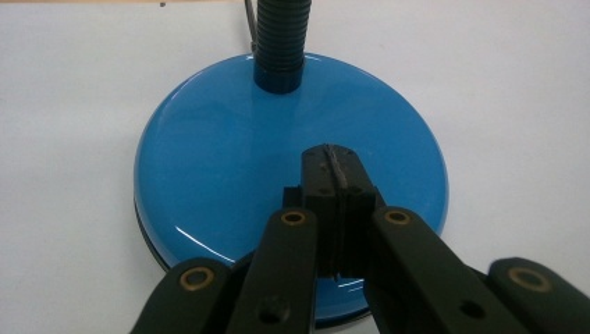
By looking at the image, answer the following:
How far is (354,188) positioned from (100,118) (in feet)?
0.480

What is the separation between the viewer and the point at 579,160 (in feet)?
0.579

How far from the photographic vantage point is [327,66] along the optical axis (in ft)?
0.533

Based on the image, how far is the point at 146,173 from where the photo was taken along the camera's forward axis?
11.8 centimetres

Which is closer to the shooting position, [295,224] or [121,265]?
[295,224]

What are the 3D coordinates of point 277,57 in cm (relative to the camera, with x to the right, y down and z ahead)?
(-0.8, -4.9, 13.4)

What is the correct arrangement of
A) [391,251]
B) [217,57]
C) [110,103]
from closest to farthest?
1. [391,251]
2. [110,103]
3. [217,57]

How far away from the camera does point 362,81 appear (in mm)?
158

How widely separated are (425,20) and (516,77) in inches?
3.35

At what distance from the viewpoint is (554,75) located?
22.4 cm

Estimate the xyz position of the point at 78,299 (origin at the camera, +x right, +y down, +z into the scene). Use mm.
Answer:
(-79, 48, 109)

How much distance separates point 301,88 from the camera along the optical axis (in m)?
0.150

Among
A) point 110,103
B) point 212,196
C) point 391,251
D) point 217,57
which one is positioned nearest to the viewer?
point 391,251

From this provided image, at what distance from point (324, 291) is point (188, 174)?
66 millimetres

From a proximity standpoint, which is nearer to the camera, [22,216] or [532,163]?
[22,216]

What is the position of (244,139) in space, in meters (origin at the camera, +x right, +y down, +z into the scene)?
(-0.022, -0.012, 0.129)

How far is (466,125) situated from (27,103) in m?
0.250

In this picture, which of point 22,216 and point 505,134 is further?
point 505,134

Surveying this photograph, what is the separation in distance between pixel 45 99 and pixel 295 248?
17.8cm

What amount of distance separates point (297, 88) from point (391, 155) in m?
0.056

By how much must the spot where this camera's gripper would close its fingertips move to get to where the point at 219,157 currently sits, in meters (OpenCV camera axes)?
(-0.041, -0.006, 0.011)

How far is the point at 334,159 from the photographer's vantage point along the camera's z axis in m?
0.096

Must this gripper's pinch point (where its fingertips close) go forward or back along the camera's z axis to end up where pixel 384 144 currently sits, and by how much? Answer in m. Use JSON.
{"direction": "forward", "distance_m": 0.023}

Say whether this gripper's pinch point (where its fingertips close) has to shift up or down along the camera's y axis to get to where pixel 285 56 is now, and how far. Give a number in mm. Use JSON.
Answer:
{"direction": "up", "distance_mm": 51}

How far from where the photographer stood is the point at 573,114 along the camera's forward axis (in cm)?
20.0

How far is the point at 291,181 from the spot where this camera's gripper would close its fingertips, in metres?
0.014

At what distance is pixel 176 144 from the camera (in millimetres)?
125
